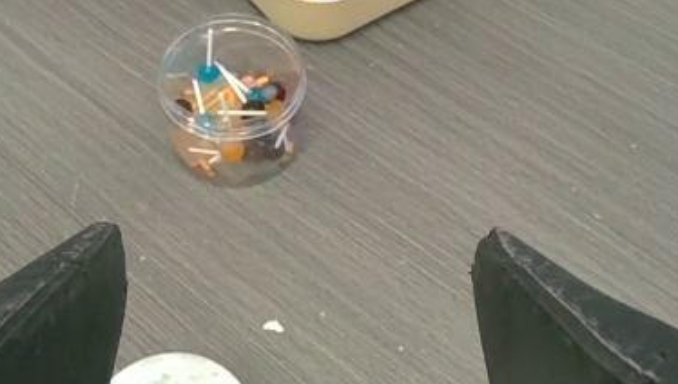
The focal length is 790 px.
Input: Could you estimate how far the spot at (249, 267) is from the camera (cm)? Round it. Answer in JSON.
Output: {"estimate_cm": 44}
Input: how far is it the spot at (57, 75) to the spot at (666, 118)
(Unit: cm) Round it. Answer in JSON.
Output: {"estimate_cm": 40}
Input: Estimate the depth separation of the spot at (671, 144) relative to the spot at (136, 305). (Unit: cm) Round it. Answer in JSON.
Output: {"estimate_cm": 9}
Input: Guess how far the spot at (323, 154) is from the lens. (Unit: cm) Round it. Answer in JSON.
Output: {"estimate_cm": 48}
Input: Need depth of the spot at (666, 118) from the camera. (Unit: cm) Round it. Answer in JSON.
Output: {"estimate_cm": 52}
Input: 20 centimetres: is the spot at (57, 75) farther than that from the camera? Answer in JSON.
Output: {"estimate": true}
Input: For this image, determine the depth of the spot at (40, 6). (Unit: cm) Round it. Answer in JSON.
Output: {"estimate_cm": 53}
